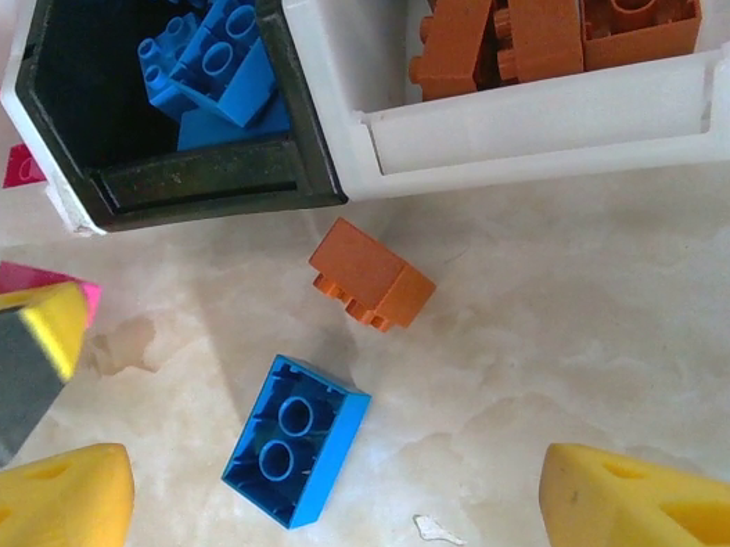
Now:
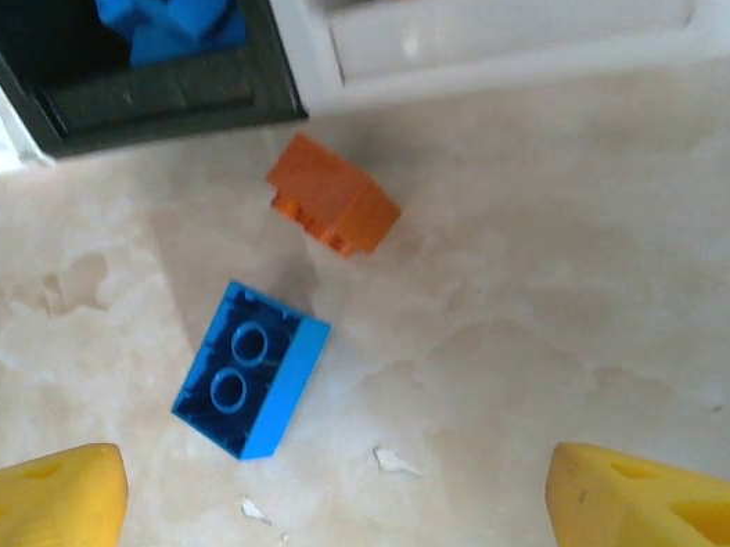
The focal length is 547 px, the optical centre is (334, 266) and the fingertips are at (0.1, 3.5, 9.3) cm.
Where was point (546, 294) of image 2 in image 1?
[577, 370]
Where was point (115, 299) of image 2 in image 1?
[162, 361]
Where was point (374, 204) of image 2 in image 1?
[411, 284]
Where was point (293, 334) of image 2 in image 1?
[338, 409]
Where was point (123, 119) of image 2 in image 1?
[173, 197]
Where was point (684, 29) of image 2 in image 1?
[703, 135]
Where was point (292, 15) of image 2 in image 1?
[334, 113]
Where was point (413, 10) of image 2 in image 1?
[446, 113]
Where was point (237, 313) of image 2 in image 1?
[282, 384]
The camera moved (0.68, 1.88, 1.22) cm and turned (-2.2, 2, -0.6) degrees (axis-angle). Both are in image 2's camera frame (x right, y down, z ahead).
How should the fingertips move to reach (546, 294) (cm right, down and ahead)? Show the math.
Match in image 1: (577, 370)
Lens distortion: small
Without the rotation = (577, 370) rotated by (2.2, -2, 0.6) degrees = (552, 349)
Shift in y = 349 - 294 = 55 px
Pixels from centre = 349 - 266 = 83 px
Depth = (focal length · move down - pixels from centre · move ahead) / shift = (547 · 1.88 - 83 · 1.22) / 55 = (1028.36 - 101.26) / 55 = 927.1 / 55 = 16.9 cm
Right of the camera = (x - centre x) · depth / focal length = (546 - 334) · 16.9 / 547 = 6.5 cm
Down from the camera = (y - centre y) · depth / focal length = (294 - 266) · 16.9 / 547 = 0.9 cm
From the fingertips = (right, down, depth) - fingertips = (6.5, 0.9, 16.9) - (0.1, 3.5, 9.3) = (6.4, -2.6, 7.6) cm
Between the fingers? no
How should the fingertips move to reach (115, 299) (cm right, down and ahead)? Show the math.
Match in image 1: (162, 361)
Lens distortion: small
Without the rotation = (162, 361) rotated by (2.2, -2, 0.6) degrees = (141, 339)
Shift in y = 339 - 299 = 40 px
Pixels from centre = 339 - 266 = 73 px
Depth = (focal length · move down - pixels from centre · move ahead) / shift = (547 · 1.88 - 73 · 1.22) / 40 = (1028.36 - 89.06) / 40 = 939.3 / 40 = 23.5 cm
Right of the camera = (x - centre x) · depth / focal length = (115 - 334) · 23.5 / 547 = -9.4 cm
Down from the camera = (y - centre y) · depth / focal length = (299 - 266) · 23.5 / 547 = 1.4 cm
From the fingertips = (right, down, depth) - fingertips = (-9.4, 1.4, 23.5) - (0.1, 3.5, 9.3) = (-9.5, -2.1, 14.2) cm
Between the fingers? no
